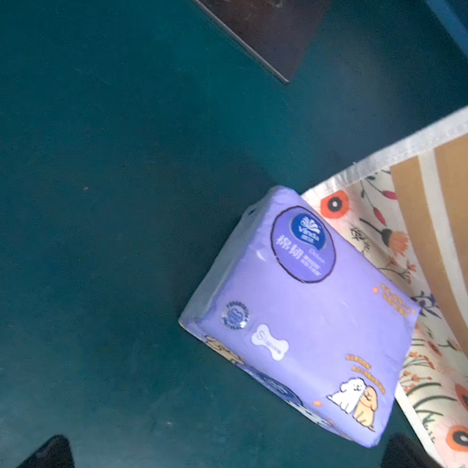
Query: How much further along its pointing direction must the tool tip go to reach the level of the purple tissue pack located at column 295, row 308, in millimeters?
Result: Still 80 mm.
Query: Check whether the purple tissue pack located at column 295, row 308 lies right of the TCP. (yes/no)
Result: Yes
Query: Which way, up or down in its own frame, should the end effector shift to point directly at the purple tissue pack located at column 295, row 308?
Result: The gripper should go down.
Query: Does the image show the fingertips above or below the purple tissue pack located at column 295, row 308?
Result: The fingertips appear below the purple tissue pack located at column 295, row 308 in the image.
